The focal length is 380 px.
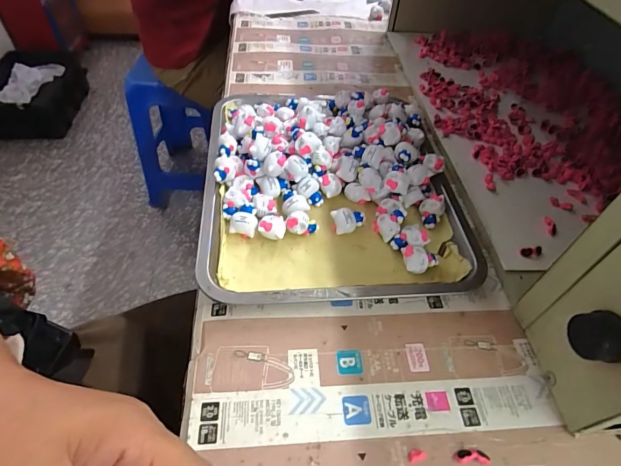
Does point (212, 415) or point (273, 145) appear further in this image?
point (273, 145)

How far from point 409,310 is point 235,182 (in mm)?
216

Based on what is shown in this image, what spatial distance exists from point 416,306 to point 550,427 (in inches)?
5.07

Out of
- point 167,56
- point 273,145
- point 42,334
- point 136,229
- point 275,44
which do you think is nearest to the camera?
point 42,334

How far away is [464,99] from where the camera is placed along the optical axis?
1.806 feet

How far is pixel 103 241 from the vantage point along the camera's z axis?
4.220ft

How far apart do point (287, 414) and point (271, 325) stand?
7.2cm

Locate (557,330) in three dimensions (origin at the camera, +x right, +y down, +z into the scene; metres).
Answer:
(0.190, 0.075, 0.294)

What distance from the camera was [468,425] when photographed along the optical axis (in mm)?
282

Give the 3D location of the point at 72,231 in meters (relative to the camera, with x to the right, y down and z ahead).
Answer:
(-0.811, -0.005, 1.303)

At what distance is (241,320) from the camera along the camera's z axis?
1.055ft

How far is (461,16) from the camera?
0.700 metres

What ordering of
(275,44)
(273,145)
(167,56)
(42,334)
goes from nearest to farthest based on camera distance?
1. (42,334)
2. (273,145)
3. (275,44)
4. (167,56)

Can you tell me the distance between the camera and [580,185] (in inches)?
17.50

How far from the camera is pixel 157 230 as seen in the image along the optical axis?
1328 mm

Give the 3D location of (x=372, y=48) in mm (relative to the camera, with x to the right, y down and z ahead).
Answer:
(112, -332, 687)

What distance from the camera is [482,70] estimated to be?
627mm

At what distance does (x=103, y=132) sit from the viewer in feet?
5.656

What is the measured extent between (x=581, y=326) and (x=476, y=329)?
9.4 cm

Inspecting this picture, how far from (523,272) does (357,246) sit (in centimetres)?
15.7

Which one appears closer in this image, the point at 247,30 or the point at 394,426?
the point at 394,426

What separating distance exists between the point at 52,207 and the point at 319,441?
1.456 meters
